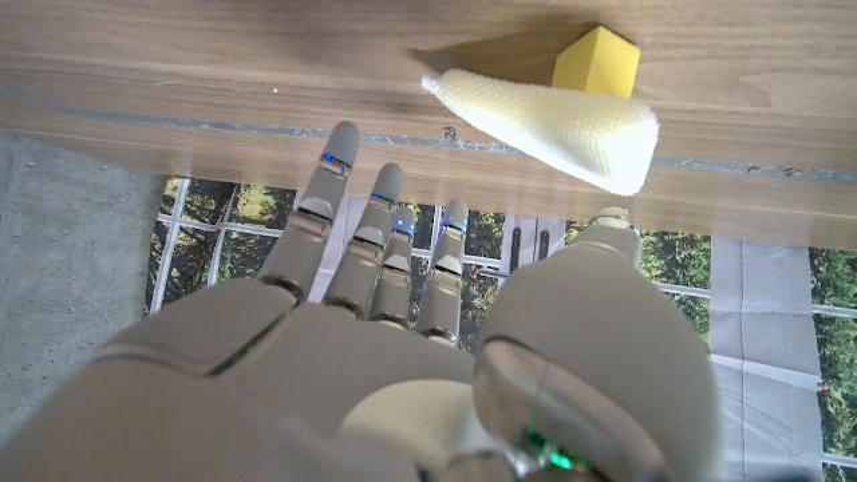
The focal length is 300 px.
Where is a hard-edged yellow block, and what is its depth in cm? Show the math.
Location: (597, 60)
Opposite edges: (561, 54), (637, 66)
Apparent span = sqrt((637 - 561)**2 + (66 - 54)**2) = 77 px
True span ~ 3.2 cm
Distance = focal length * true span / apparent span = 300 * 3.2 / 77 = 12.5 cm
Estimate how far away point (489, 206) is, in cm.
47.2
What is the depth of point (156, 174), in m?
0.582
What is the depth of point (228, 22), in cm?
15.1
